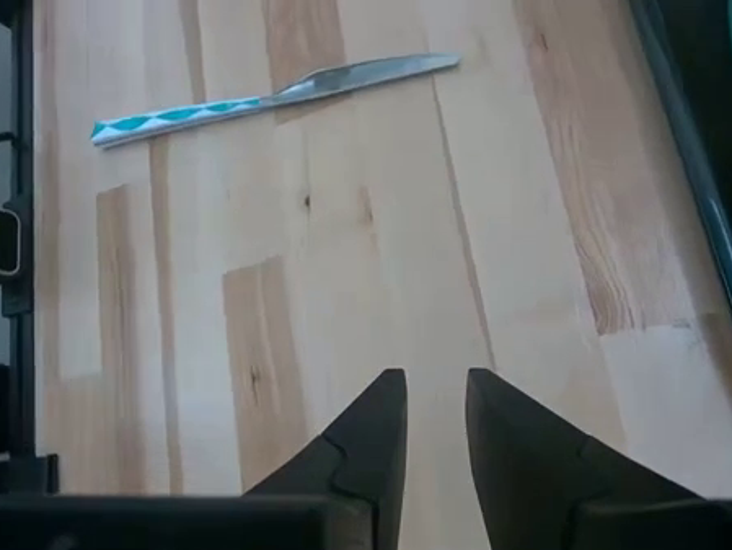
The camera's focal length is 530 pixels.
What depth would a depth sensor at the camera report for the knife at <220, 111> (centimeters)? Number only.
=> 30.0
How big is the sideways gap from the hand to the knife at <220, 111>, and which way (centimeters)? Number only. Count left as positive.
=> 10.4
Give the up/down error between the gripper's forward axis and the knife at <220, 111>, measured in the wrist camera view. Answer in centimeters. Number only. Use signs: + is down.
=> -5.0
